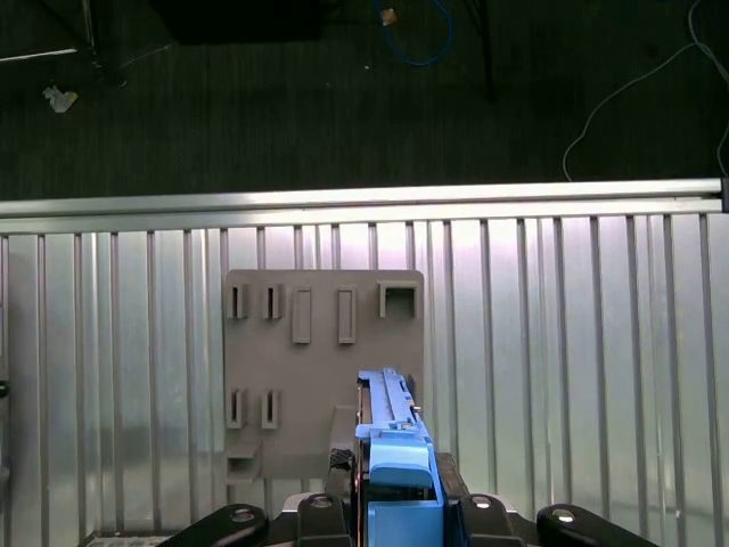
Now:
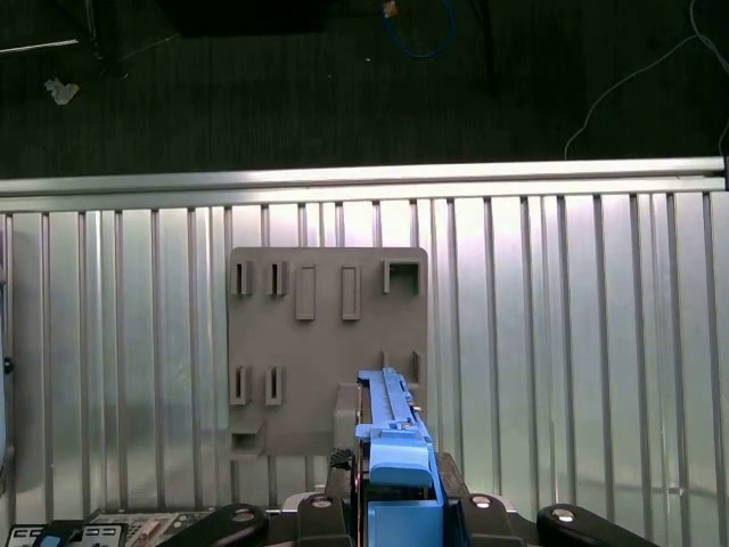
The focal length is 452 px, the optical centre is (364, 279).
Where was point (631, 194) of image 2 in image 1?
[628, 216]
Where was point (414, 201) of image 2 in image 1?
[410, 223]
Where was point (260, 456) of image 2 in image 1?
[256, 479]
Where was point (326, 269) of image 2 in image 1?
[322, 292]
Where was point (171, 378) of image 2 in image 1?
[167, 401]
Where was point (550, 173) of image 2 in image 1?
[547, 195]
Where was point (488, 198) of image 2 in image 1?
[484, 220]
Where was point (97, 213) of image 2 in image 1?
[93, 235]
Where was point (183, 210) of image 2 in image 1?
[179, 232]
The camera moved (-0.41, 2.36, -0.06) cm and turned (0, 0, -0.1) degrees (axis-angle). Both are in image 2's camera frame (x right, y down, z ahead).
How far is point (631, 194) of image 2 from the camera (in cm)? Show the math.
Same point in image 1: (628, 216)
Lens distortion: small
Corrected for the turn = (628, 216) rotated by (0, 0, 0.1) degrees = (628, 216)
Parallax in y = 216 - 194 = 22 px
Pixels from centre = 216 - 279 = -63 px
Depth = (focal length × move down - pixels from centre × move ahead) / parallax = (452 × 2.36 - (-63) × (-0.06)) / 22 = (1066.72 - 3.78) / 22 = 1062.94 / 22 = 48.3 cm
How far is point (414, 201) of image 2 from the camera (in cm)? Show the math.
Same point in image 1: (410, 223)
Lens distortion: small
Corrected for the turn = (410, 223) rotated by (0, 0, 0.1) degrees = (410, 223)
Parallax in y = 223 - 201 = 22 px
Pixels from centre = 223 - 279 = -56 px
Depth = (focal length × move down - pixels from centre × move ahead) / parallax = (452 × 2.36 - (-56) × (-0.06)) / 22 = (1066.72 - 3.36) / 22 = 1063.36 / 22 = 48.3 cm
